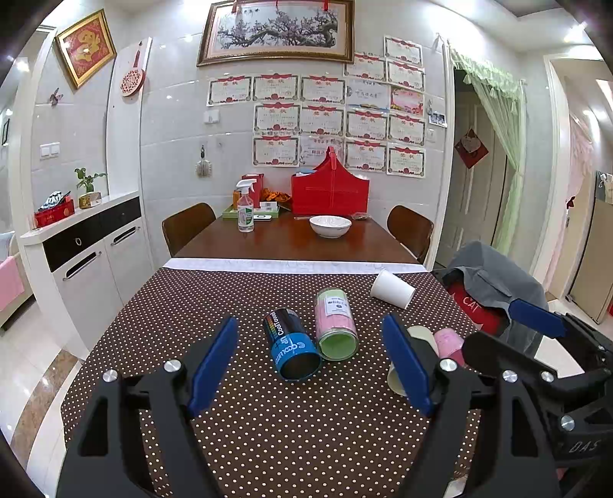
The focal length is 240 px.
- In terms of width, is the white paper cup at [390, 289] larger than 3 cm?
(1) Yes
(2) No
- (1)
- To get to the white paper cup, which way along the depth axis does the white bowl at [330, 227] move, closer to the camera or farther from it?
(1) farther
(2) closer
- (2)
